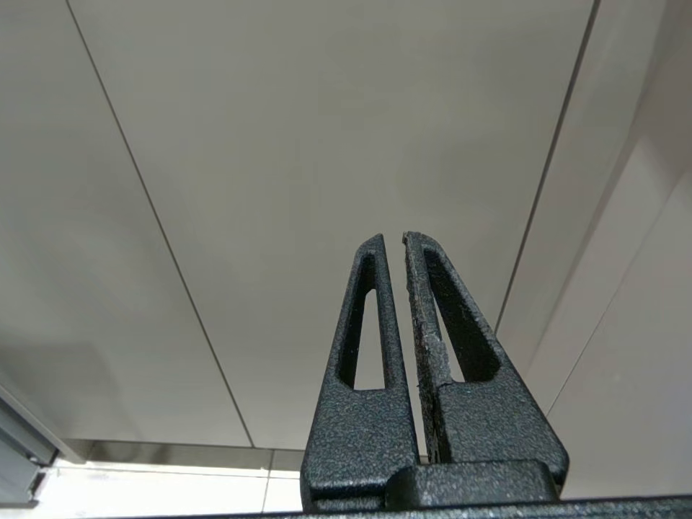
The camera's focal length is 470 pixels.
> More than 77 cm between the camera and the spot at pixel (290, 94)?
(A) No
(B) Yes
A
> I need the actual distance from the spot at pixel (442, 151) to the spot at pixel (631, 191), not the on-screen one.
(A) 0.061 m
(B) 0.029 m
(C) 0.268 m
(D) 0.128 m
D
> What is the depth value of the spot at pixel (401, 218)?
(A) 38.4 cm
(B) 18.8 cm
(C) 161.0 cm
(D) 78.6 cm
A
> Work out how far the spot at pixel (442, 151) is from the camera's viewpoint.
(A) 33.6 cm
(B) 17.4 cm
A
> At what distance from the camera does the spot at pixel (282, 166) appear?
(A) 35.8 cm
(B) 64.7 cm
A
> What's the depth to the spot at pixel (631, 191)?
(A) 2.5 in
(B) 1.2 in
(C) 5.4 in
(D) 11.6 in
D
